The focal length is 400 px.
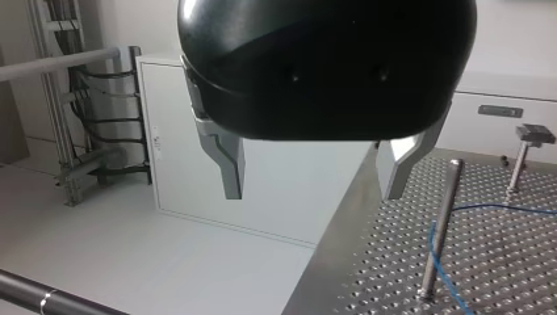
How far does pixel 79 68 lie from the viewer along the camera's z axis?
177.5 cm

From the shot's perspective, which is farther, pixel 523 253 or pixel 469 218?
pixel 469 218

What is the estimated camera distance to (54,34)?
5.431ft

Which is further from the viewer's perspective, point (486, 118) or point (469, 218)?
point (486, 118)

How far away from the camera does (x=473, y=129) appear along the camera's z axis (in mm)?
1210

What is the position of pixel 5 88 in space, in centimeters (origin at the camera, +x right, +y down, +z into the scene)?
(-149.6, -44.0, 215.4)

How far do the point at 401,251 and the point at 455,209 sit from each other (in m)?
0.145

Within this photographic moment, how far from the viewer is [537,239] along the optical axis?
53.0cm

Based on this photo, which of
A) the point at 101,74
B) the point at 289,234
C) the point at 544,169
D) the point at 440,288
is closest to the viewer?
the point at 440,288

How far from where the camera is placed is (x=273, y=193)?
1.577 m

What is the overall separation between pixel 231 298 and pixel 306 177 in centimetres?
50.3

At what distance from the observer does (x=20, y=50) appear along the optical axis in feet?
6.521

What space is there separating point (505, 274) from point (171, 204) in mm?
1528

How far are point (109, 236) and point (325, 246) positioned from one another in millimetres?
1395

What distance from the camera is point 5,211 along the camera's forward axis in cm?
182.9

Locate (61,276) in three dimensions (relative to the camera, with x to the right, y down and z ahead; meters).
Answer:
(-0.792, 0.380, 1.429)

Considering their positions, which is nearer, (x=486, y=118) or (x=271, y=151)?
(x=486, y=118)

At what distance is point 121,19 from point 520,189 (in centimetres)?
175.5

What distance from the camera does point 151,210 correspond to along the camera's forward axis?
184.4cm

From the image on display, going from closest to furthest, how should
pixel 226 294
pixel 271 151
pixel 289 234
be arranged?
pixel 226 294
pixel 271 151
pixel 289 234

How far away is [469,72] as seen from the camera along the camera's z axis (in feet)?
4.461

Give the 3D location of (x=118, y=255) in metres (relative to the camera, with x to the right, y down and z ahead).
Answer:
(-0.633, 0.329, 1.544)

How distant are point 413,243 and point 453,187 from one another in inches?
6.58
